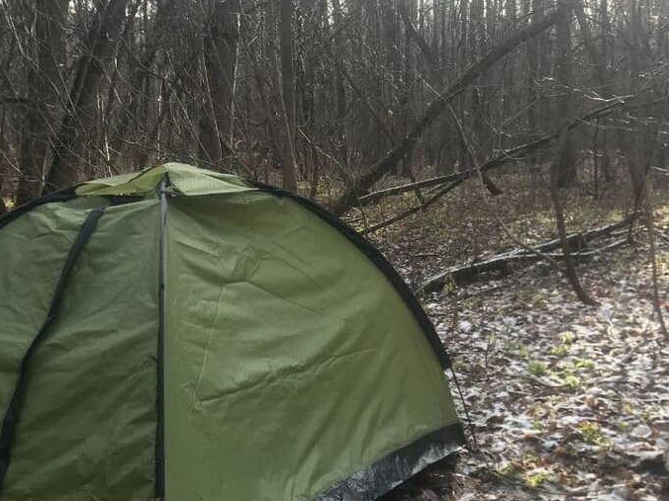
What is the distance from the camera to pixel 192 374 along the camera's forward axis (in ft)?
10.9

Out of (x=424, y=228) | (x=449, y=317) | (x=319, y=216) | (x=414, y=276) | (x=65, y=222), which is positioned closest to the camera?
(x=65, y=222)

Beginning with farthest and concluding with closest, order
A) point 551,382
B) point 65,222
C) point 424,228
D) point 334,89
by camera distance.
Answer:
point 334,89 → point 424,228 → point 551,382 → point 65,222

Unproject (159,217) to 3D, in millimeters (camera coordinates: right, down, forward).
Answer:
(-791, -146, 3514)

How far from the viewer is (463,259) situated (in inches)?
384

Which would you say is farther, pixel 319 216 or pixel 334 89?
pixel 334 89

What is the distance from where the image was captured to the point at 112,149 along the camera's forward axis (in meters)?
9.02

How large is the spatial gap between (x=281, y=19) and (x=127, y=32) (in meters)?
2.81

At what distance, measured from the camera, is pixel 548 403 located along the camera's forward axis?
5.44 m

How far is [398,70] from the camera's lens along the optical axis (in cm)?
1576

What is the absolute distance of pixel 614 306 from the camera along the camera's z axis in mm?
7626

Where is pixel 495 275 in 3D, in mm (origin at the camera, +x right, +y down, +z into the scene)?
(1882, 294, 9145)

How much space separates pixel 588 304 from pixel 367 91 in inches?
281

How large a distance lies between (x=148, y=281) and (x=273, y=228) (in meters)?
0.91

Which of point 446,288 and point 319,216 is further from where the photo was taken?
point 446,288

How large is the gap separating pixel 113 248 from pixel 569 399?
3.45m

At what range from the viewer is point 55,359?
3.34 meters

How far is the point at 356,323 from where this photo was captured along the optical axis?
4.27 metres

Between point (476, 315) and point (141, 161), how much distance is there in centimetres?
433

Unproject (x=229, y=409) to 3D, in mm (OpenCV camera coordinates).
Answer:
(-466, 705, 3405)

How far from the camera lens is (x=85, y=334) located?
11.0 feet

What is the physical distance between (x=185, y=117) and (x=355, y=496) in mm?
5602

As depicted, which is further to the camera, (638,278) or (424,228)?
(424,228)
